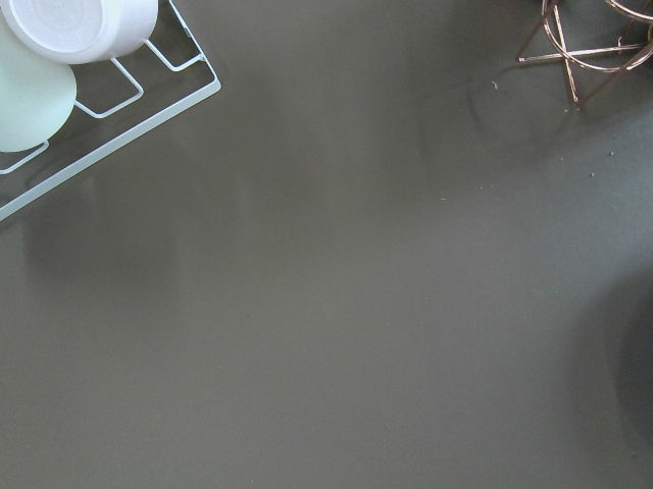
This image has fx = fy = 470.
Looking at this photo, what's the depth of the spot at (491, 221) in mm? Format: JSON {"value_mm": 374}
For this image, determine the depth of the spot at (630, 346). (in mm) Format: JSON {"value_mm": 361}
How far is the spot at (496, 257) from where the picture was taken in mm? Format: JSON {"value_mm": 371}
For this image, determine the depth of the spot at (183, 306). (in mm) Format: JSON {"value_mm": 369}
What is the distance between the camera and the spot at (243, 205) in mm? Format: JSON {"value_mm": 379}
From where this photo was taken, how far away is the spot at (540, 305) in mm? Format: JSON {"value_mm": 366}
